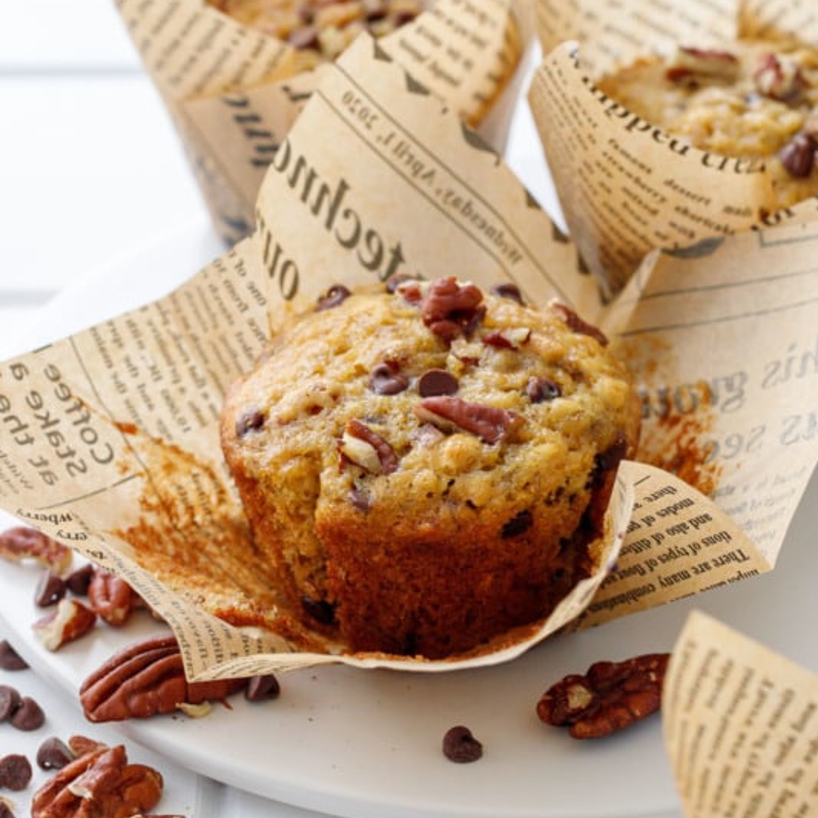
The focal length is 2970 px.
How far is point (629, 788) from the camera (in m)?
0.50
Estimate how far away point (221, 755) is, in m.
0.50
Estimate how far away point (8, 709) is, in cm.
52.1
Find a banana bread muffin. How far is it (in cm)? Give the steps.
Position in the image: (430, 461)
Edges: (246, 513), (636, 402)
Size in the image = sqrt((636 - 246)^2 + (513 - 402)^2) = 405 px
True size ≈ 7.2 cm
Distance = focal length * true size / size in the image = 2970 * 7.2 / 405 = 52.8 cm
